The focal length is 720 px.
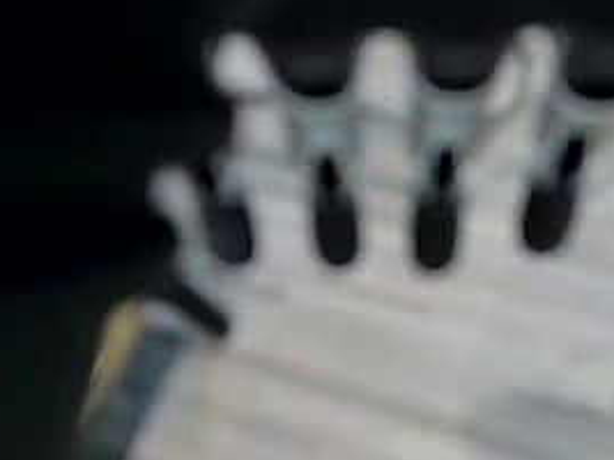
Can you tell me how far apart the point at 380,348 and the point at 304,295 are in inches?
3.98

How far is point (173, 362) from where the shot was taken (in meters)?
0.744

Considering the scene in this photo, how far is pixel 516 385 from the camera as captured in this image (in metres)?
0.615

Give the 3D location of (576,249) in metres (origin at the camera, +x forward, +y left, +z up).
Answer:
(0.663, -0.250, -0.016)

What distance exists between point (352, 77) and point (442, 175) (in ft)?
0.104

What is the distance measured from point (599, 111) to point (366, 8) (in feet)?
0.171

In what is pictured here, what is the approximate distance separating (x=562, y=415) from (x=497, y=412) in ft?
0.183

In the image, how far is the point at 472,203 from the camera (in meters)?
0.722

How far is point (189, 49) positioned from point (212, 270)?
71.8cm

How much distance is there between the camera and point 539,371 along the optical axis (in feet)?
2.016

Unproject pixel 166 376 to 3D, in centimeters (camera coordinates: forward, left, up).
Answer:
(73.8, 14.0, -14.7)

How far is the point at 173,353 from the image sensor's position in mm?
749

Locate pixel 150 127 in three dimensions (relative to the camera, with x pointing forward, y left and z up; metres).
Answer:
(0.075, 0.014, 0.009)

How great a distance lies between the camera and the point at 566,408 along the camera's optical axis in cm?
59.0

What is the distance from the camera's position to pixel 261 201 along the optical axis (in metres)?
0.808

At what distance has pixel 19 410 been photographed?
85 millimetres

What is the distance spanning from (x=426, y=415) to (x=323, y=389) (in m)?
0.104

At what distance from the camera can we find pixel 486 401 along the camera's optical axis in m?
0.617
